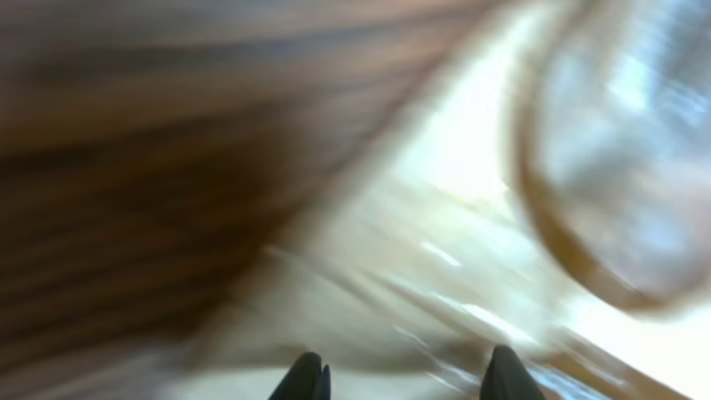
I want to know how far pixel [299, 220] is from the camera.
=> Around 11 cm.
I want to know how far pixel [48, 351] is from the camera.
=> Around 10 cm.
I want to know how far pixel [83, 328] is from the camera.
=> Around 10 cm.
